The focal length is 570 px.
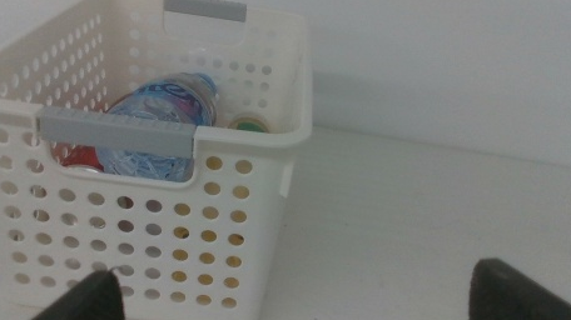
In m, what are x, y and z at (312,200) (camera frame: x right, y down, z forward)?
(0.024, 0.037, 0.512)

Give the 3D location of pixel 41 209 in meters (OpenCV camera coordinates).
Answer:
(-0.129, 0.026, 0.300)

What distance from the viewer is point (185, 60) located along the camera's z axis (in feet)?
1.67

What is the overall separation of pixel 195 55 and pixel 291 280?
22.1cm

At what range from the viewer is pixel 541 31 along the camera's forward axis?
22.62 inches

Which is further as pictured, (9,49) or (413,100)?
(413,100)

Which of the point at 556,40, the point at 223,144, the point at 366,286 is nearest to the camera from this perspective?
the point at 223,144

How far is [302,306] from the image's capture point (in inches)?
15.33

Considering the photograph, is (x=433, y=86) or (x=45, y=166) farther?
(x=433, y=86)

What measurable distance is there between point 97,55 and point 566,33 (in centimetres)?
45.1

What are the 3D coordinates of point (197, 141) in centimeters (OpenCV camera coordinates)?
(-4.1, -0.8, 26.1)

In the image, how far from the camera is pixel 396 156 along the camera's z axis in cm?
61.3

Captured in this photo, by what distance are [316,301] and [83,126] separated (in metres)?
0.21

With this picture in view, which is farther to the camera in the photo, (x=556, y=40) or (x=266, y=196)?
(x=556, y=40)

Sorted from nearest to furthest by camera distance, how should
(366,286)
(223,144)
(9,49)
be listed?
(223,144)
(9,49)
(366,286)

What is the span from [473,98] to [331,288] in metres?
0.31

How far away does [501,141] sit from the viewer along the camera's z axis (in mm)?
640

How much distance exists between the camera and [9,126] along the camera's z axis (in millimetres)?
268

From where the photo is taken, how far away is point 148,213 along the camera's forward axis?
29.5cm

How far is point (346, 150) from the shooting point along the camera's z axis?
0.61 metres

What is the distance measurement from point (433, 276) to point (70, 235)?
0.880 ft

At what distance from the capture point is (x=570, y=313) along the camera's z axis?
92 mm

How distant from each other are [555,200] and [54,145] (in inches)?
18.88
